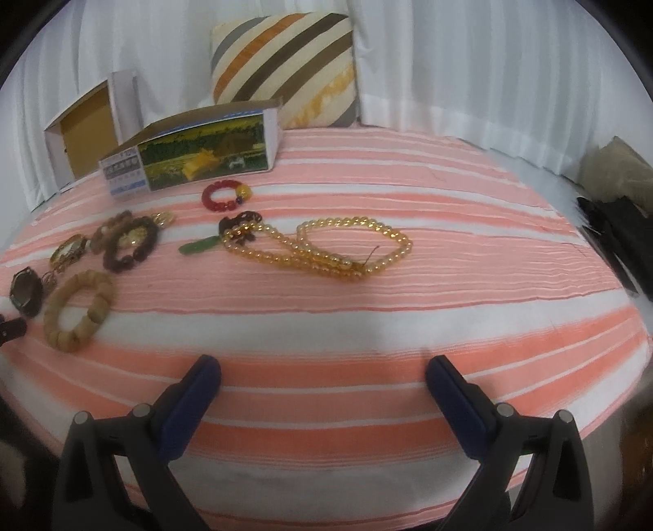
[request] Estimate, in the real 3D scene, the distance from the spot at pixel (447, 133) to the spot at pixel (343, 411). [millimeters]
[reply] 773 mm
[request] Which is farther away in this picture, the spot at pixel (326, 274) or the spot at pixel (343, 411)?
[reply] the spot at pixel (326, 274)
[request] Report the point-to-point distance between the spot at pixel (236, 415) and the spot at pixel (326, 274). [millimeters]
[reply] 97 mm
